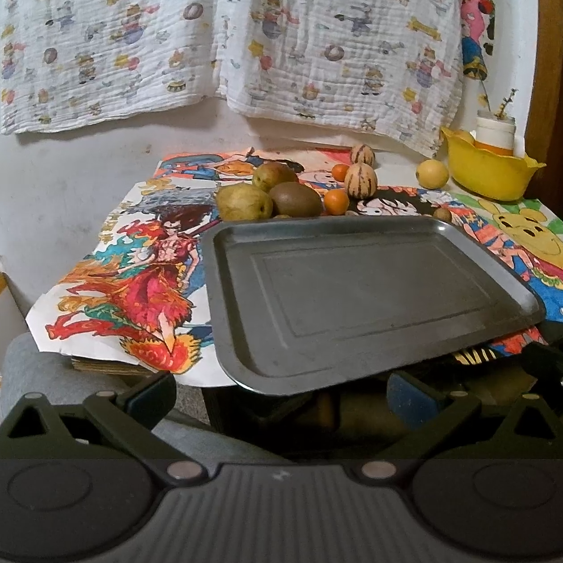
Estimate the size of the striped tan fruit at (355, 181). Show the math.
Physical span ≈ 4.7 cm
Endpoints: (344, 181), (377, 181)
Span in pixels = 377 - 344 = 33 px
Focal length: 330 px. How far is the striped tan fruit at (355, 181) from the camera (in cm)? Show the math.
Distance from the camera = focal length × physical span / span in pixels = 330 × 4.7 / 33 = 47.0 cm
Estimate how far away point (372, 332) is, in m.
0.24
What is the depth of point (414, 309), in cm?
26.6
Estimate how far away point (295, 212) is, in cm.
36.3
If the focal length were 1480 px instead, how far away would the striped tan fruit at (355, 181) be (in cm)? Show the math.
Distance from the camera = focal length × physical span / span in pixels = 1480 × 4.7 / 33 = 210.8 cm
